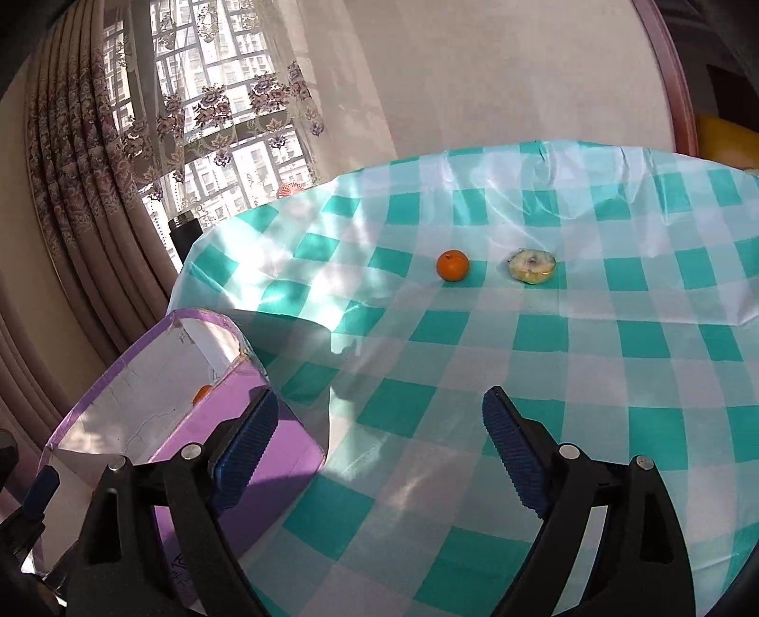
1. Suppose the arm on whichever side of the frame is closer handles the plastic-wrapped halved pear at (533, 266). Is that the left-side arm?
no
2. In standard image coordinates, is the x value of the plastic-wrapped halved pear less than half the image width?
no
